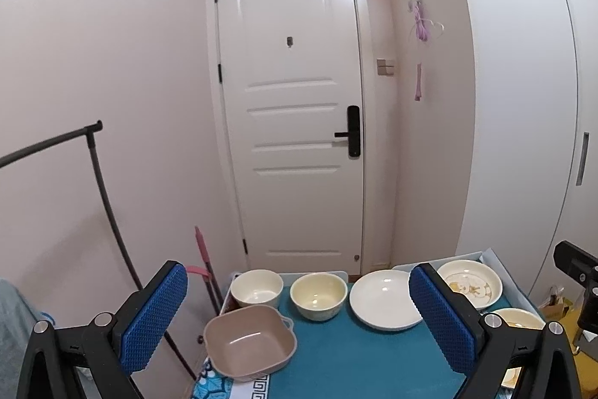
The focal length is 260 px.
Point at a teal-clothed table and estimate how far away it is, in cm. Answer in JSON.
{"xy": [355, 393], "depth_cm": 35.5}
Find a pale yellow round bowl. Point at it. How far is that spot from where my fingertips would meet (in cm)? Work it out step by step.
Where the fingertips would meet: pixel (300, 265), depth ≈ 13.1 cm
Pale yellow round bowl: pixel (319, 296), depth ≈ 59.0 cm
Forward = object depth - fingertip depth = 59.0 - 13.1 = 45.9 cm
Right of the fingertips ≈ 4.4 cm
Down from the fingertips ≈ 20.0 cm
Straight-line distance = √(forward² + right² + down²) = √(45.9² + 4.4² + 20.0²) = 50.3 cm
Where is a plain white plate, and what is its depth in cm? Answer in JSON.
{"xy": [385, 305], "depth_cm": 54.7}
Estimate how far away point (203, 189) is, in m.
1.249
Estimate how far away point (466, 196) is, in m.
0.594
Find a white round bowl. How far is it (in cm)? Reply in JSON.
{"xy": [257, 288], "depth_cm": 61.6}
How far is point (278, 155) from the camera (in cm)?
143.0
